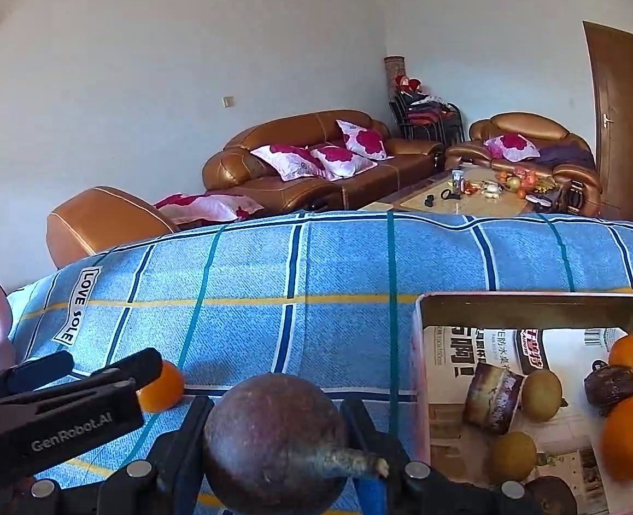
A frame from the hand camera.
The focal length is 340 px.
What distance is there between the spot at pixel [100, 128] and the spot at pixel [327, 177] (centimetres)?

155.1 centimetres

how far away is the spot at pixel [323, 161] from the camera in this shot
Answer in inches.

91.9 inches

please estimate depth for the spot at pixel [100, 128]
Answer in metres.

1.753 metres

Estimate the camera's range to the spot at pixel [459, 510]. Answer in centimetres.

5.6 centimetres

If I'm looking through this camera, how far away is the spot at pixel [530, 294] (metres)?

0.189 metres

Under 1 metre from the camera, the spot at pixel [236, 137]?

nope

